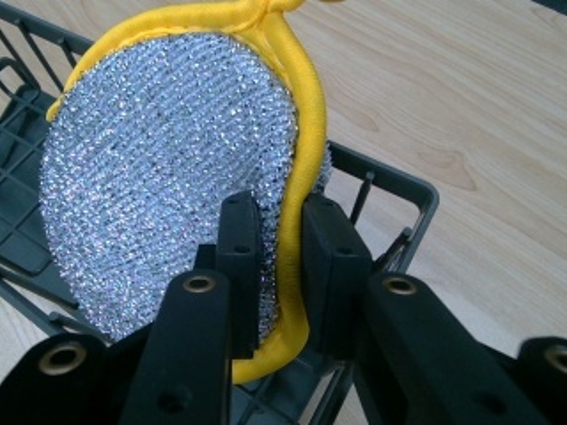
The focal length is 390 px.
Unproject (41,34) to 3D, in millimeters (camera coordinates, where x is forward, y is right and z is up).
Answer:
(157, -105, 78)

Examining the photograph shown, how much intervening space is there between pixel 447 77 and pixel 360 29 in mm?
75

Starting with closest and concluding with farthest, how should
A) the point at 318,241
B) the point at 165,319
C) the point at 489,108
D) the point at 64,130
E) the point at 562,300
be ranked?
the point at 165,319 → the point at 318,241 → the point at 64,130 → the point at 562,300 → the point at 489,108

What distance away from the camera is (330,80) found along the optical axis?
0.273 meters

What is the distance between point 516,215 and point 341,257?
0.193 meters

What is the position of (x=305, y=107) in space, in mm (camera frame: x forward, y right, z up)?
(85, 5, 23)

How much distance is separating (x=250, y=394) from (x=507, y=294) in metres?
0.139

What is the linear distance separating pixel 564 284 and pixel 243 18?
210 mm

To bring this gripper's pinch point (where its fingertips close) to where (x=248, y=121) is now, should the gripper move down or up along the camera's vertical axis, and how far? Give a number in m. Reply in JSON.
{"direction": "up", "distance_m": 0.027}

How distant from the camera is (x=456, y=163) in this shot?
24.2 centimetres

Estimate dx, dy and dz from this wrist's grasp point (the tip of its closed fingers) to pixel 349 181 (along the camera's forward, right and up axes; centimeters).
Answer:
(12.2, 4.1, 2.5)

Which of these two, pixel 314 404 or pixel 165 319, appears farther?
pixel 314 404

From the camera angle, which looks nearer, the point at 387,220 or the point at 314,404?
the point at 314,404

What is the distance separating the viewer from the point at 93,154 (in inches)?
3.95

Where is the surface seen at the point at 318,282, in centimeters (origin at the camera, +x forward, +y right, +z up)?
(8.0, 0.7, -1.4)

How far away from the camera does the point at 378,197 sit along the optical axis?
0.230 m

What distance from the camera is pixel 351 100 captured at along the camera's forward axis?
0.265 m

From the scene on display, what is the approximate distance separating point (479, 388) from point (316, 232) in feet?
0.132

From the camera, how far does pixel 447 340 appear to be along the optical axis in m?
0.059

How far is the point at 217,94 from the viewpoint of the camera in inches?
3.43

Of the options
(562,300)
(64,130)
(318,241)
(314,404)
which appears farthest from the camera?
(562,300)

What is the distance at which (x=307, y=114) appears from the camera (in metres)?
0.085

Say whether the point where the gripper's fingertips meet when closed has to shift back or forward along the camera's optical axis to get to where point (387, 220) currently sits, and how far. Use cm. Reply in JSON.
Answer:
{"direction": "forward", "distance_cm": 11.0}

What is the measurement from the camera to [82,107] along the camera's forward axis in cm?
9.9

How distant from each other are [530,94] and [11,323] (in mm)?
344

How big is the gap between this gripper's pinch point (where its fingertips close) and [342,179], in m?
0.131

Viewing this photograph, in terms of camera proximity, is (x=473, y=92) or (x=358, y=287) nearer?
(x=358, y=287)
